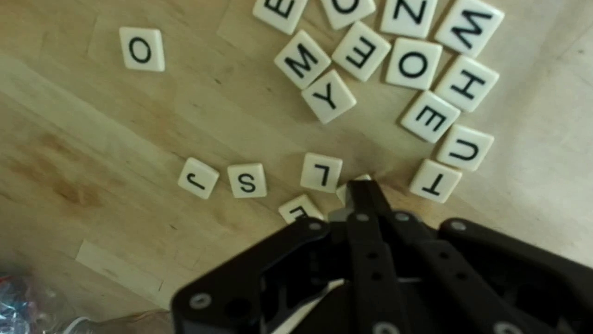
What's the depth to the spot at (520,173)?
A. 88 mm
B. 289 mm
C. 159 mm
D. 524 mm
C
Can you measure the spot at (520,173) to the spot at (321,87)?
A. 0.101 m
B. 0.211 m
A
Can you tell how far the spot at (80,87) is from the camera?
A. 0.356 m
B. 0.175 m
B
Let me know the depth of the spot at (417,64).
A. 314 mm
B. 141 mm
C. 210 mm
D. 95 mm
B
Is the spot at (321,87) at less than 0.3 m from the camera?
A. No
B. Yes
B
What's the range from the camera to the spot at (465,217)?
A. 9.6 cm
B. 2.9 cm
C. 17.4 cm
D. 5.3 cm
C
